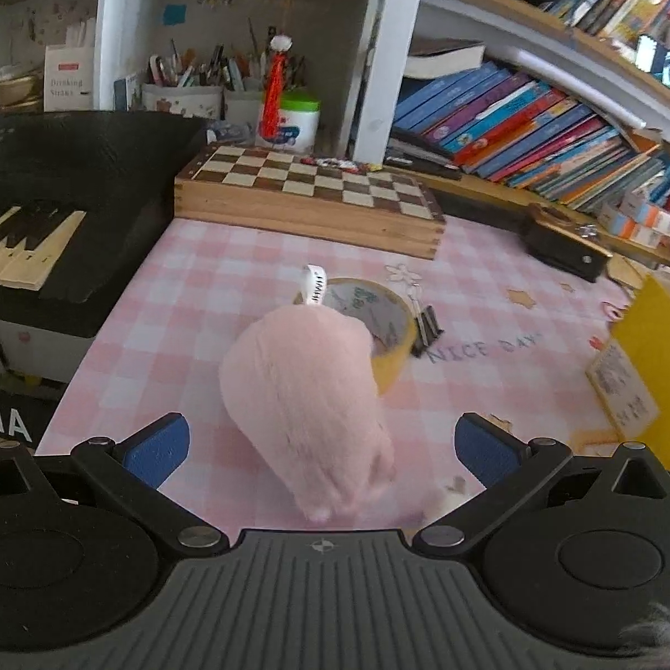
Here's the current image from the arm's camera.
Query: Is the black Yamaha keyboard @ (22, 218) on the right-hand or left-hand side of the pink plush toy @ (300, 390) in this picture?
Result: Left.
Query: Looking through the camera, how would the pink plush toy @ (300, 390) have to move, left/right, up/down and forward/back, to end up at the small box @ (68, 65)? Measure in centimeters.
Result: 40.4 cm to the left; 44.8 cm up; 31.4 cm forward.
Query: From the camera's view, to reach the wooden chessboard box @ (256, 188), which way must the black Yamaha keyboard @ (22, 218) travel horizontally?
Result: Right.
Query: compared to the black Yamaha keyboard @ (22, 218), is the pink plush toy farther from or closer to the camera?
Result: Closer.
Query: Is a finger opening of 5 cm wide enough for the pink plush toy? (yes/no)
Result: No.
